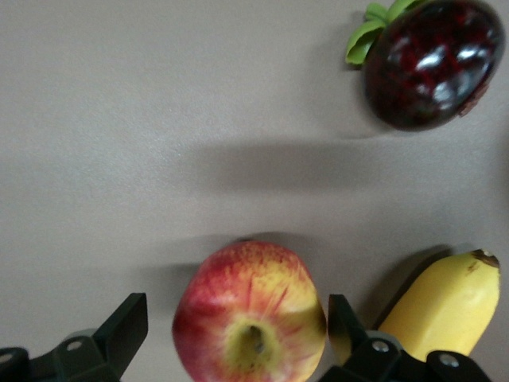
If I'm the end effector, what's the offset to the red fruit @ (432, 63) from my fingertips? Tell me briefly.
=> Move the gripper 0.087 meters to the right, 0.122 meters up and 0.020 meters back.
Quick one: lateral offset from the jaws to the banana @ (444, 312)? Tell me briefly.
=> 0.110 meters to the right to line up with the banana @ (444, 312).
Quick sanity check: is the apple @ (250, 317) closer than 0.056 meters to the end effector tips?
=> Yes.
